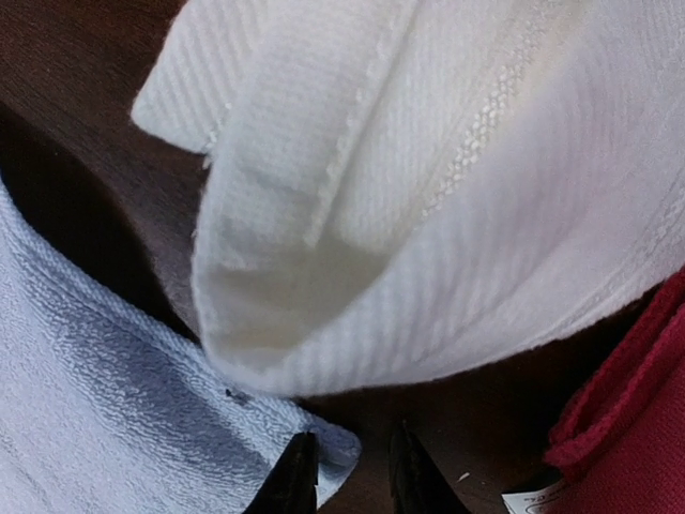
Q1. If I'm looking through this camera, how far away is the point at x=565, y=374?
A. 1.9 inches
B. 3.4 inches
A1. B

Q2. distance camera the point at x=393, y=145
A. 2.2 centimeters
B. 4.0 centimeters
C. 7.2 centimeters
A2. B

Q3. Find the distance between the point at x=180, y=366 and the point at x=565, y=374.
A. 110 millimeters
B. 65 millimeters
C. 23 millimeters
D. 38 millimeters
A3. A

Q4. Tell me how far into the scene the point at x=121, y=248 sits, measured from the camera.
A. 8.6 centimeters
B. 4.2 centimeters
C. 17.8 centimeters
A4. A

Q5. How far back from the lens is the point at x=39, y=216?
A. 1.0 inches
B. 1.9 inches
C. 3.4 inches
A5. C

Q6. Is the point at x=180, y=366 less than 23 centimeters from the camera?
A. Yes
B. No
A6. A

